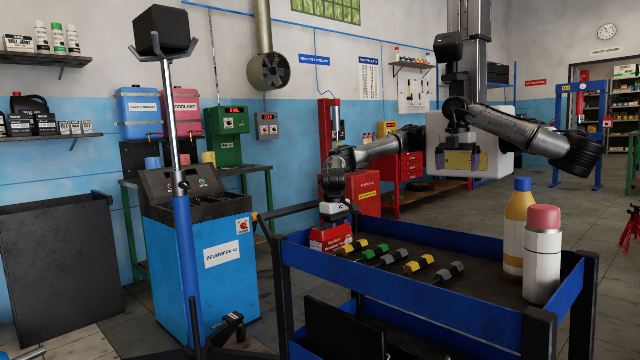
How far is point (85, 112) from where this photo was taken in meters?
2.675

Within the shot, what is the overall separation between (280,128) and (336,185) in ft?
9.547

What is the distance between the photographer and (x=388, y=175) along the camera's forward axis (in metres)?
4.524

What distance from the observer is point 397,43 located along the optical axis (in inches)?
206.12

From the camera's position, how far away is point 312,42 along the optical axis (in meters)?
4.164

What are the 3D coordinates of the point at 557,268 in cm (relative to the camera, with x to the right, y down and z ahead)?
(47.9, 17.9, 73.0)

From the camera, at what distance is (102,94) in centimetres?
274.4

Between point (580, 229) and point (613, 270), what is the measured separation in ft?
3.569

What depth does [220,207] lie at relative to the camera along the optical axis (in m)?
2.040

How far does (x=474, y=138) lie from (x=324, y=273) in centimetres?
58.7

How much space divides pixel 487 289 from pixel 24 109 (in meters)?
2.839

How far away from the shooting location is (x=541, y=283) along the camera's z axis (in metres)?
0.735

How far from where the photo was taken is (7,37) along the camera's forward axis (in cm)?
212.4

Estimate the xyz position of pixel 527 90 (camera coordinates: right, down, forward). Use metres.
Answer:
(4.611, -1.989, 8.036)

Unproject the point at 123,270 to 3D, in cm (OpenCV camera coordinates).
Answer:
(-159.2, 73.3, 293.0)

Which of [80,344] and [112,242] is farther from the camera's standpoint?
[112,242]

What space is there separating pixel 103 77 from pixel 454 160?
2.628 meters

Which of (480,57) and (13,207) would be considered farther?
(13,207)

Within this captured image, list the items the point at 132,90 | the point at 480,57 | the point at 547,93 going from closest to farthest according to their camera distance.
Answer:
the point at 480,57, the point at 132,90, the point at 547,93

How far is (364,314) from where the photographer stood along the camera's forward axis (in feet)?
4.481

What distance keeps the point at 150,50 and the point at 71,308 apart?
180.0 cm

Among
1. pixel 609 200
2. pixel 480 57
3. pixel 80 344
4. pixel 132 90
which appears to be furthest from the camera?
pixel 609 200

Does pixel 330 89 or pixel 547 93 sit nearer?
pixel 330 89
